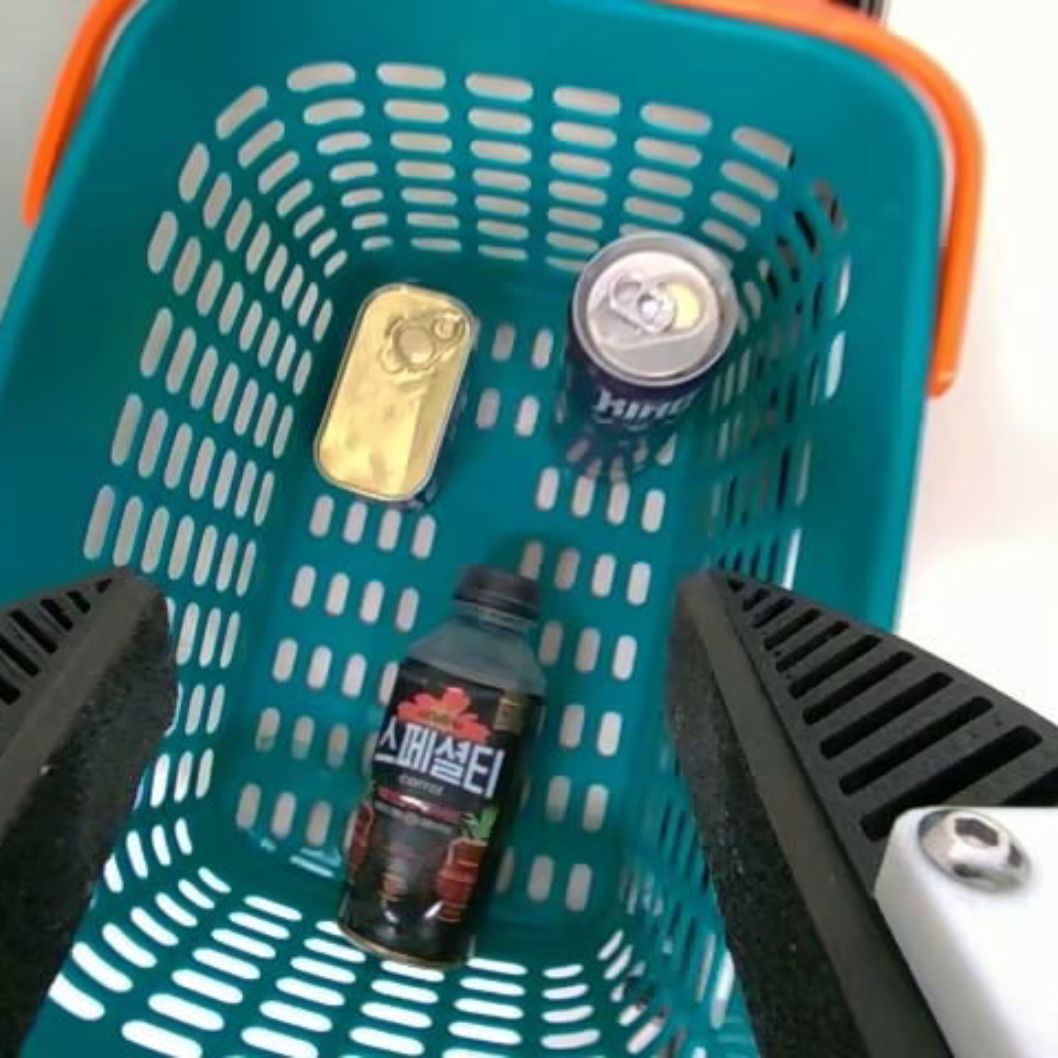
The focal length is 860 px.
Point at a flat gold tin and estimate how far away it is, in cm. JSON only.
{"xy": [397, 391], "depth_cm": 39.4}
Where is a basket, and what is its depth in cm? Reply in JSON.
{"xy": [322, 34], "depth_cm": 30.8}
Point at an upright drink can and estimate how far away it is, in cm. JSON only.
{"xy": [651, 329], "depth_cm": 28.7}
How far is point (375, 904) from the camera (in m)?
0.344
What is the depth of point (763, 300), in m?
0.354
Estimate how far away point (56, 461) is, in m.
0.270
